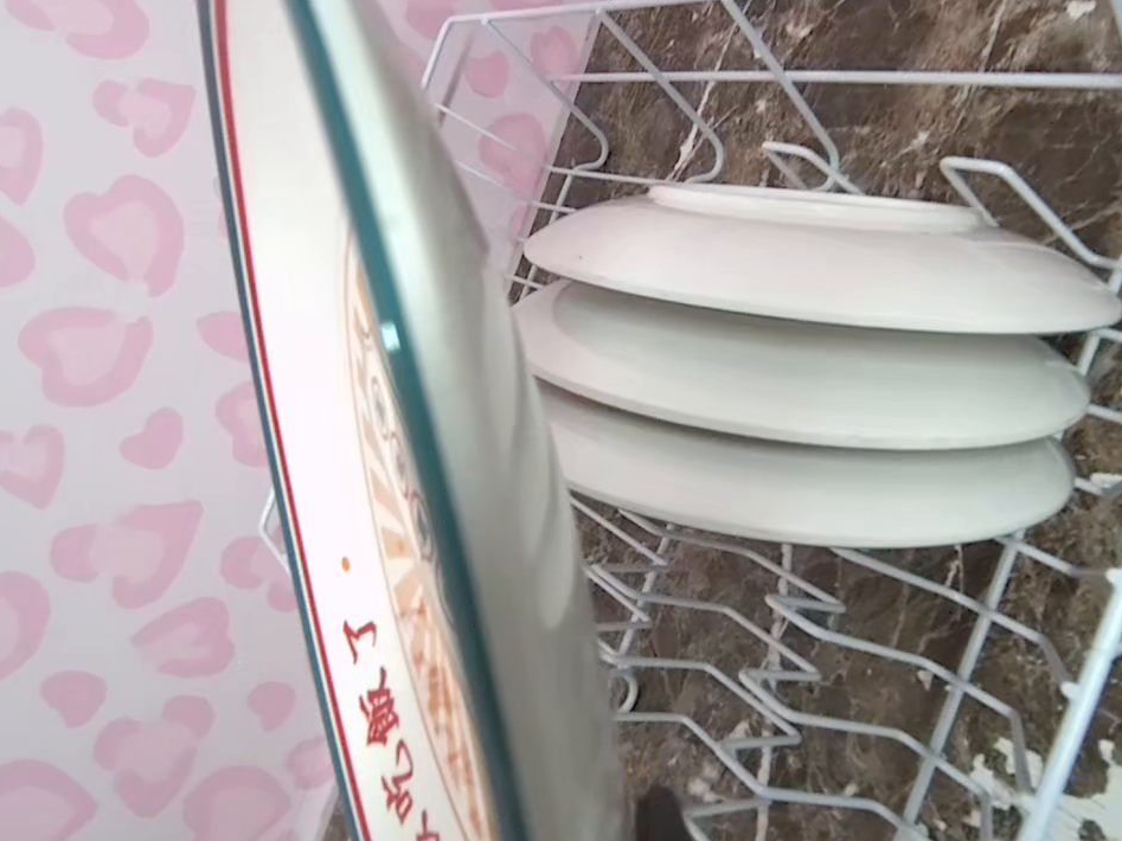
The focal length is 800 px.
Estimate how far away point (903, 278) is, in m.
0.202
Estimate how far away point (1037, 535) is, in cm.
29.6
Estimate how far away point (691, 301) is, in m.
0.205
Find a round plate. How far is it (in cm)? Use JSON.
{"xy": [782, 380], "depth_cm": 19.9}
